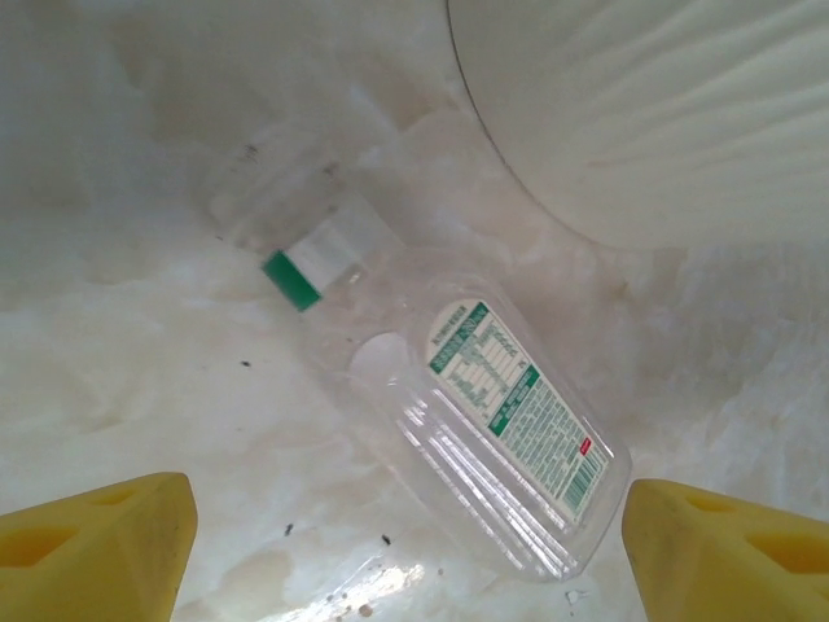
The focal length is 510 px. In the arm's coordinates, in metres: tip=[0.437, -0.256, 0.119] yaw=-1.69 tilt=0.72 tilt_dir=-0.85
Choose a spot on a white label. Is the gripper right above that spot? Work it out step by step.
White label: pixel (479, 362)
Spot straight below the gripper: (268, 425)
Gap right in the picture ≈ 0.045 m
Gap up in the picture ≈ 0.025 m
Picture right, in the arm's axes = (cos(yaw), sin(yaw)) = (cos(-1.69), sin(-1.69)) = (-0.119, -0.993)
Picture up, in the arm's axes = (-sin(yaw), cos(yaw)) = (0.993, -0.119)
Move = gap right × picture right + gap up × picture up = 0.045 × (-0.119, -0.993) + 0.025 × (0.993, -0.119) = (0.019, -0.048) m
Goal = tip + move = (0.437, -0.256) + (0.019, -0.048) = (0.456, -0.304) m
Distance to move = √(0.019² + (-0.048)²) = 0.052 m
Lined up (within 0.02 m)? 0.052 ≥ 0.02, so no
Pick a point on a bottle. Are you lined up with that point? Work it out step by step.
Bottle: pixel (438, 372)
Spot straight below the gripper: (268, 425)
Gap right in the picture ≈ 0.031 m
Gap up in the picture ≈ 0.022 m
Picture right, in the arm's axes = (cos(yaw), sin(yaw)) = (cos(-1.69), sin(-1.69)) = (-0.119, -0.993)
Picture up, in the arm's axes = (-sin(yaw), cos(yaw)) = (0.993, -0.119)
Move = gap right × picture right + gap up × picture up = 0.031 × (-0.119, -0.993) + 0.022 × (0.993, -0.119) = (0.018, -0.033) m
Goal = tip + move = (0.437, -0.256) + (0.018, -0.033) = (0.455, -0.289) m
Distance to move = √(0.018² + (-0.033)²) = 0.038 m
Lined up (within 0.02 m)? 0.038 ≥ 0.02, so no
